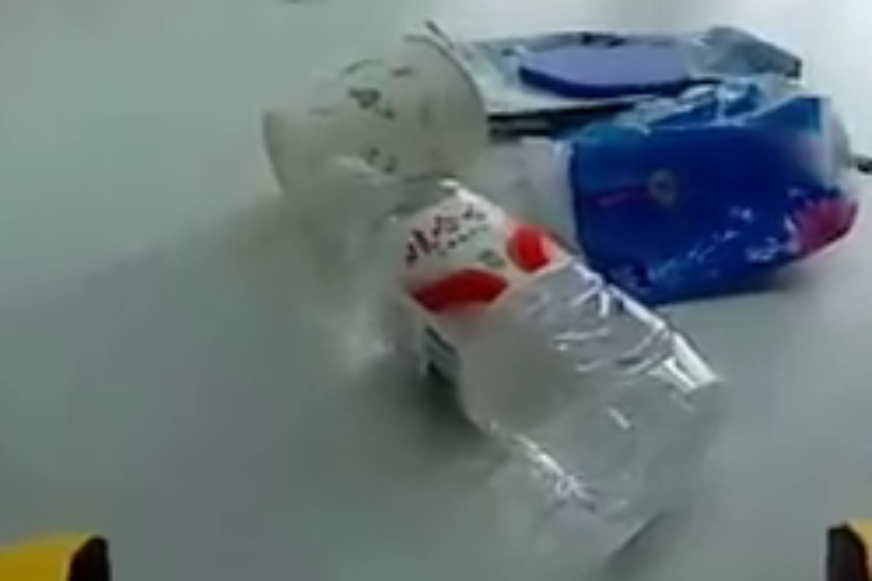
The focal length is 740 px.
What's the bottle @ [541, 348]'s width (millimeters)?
57mm.

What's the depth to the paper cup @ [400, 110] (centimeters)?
31.0cm.

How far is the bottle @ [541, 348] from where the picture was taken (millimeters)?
204mm.

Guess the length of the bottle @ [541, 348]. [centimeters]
13.1cm.

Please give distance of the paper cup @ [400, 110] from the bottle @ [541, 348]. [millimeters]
142mm.

